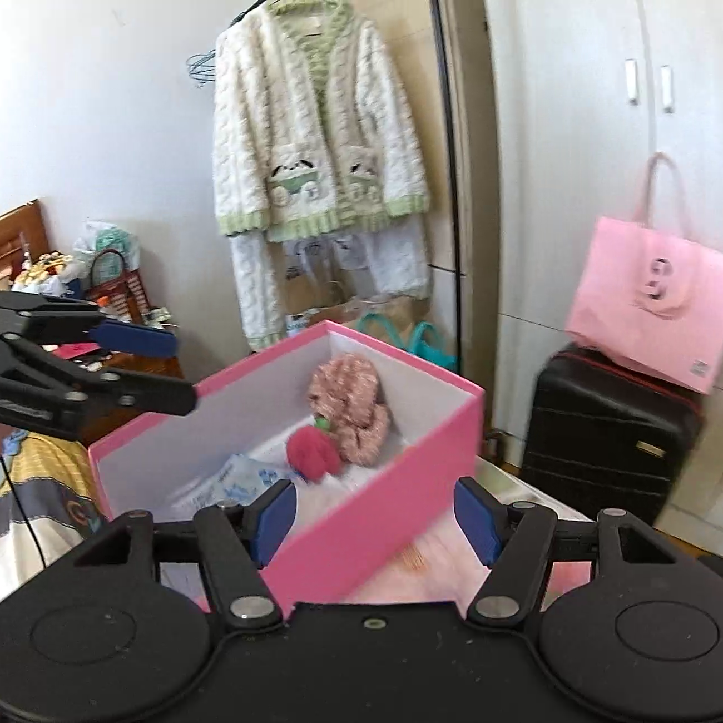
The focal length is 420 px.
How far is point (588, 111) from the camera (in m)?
0.594
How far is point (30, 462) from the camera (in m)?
0.744
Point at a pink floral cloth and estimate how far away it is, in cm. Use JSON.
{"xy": [350, 401], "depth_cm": 40.8}
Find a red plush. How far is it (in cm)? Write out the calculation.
Position in the image: (311, 452)
Edge pixels: (300, 427), (322, 477)
Size in pixels = √((322 - 300)² + (477 - 427)²) = 55 px
Actual size ≈ 5.1 cm
Depth = focal length × actual size / size in pixels = 420 × 5.1 / 55 = 38.9 cm
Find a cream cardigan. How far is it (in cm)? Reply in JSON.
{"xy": [317, 128], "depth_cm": 82.1}
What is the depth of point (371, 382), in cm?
41.1
